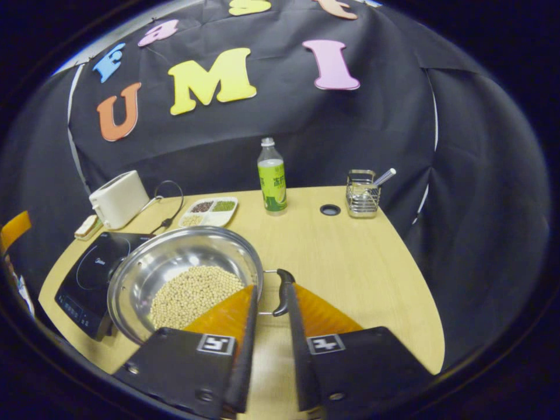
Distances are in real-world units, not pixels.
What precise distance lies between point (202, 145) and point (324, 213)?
558mm

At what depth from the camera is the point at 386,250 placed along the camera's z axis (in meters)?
0.336

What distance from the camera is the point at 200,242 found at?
1.070ft

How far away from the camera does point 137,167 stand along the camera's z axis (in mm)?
692

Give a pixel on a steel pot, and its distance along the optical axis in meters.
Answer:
(176, 262), 0.317 meters

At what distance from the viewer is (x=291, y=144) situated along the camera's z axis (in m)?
0.675

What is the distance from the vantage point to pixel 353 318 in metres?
0.221

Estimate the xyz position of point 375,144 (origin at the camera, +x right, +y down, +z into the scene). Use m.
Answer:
(0.387, -0.301, 0.648)

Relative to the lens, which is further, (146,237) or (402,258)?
(146,237)

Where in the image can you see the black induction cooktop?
[97, 271]

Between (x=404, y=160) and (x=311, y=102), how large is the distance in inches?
18.89

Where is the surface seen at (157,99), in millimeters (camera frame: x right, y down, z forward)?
(-507, -541, 532)

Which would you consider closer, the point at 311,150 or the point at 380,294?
the point at 380,294

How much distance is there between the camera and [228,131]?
64.7 cm

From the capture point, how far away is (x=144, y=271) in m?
0.272

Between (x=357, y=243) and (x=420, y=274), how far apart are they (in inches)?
6.28

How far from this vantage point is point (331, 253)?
35.4cm

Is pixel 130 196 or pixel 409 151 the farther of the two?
pixel 409 151

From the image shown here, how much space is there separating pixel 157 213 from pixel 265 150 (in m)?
0.458
